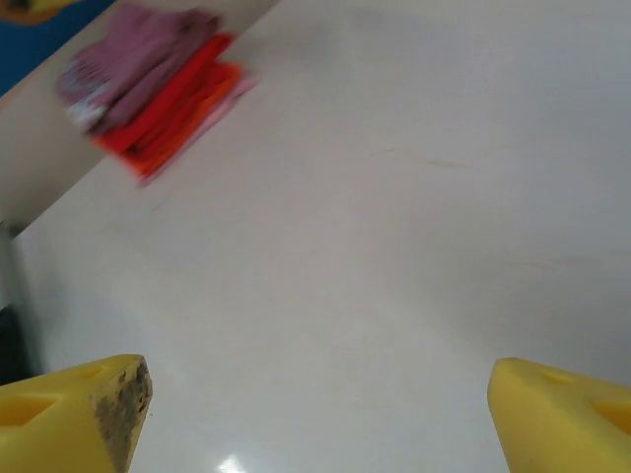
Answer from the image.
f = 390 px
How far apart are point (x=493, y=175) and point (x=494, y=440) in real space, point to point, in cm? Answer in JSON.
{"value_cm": 20.1}
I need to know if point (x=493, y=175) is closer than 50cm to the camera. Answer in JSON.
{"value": true}
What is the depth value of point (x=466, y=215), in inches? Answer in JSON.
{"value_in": 12.3}
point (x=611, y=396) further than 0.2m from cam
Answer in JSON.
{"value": false}
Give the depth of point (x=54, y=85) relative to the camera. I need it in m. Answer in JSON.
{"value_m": 0.569}
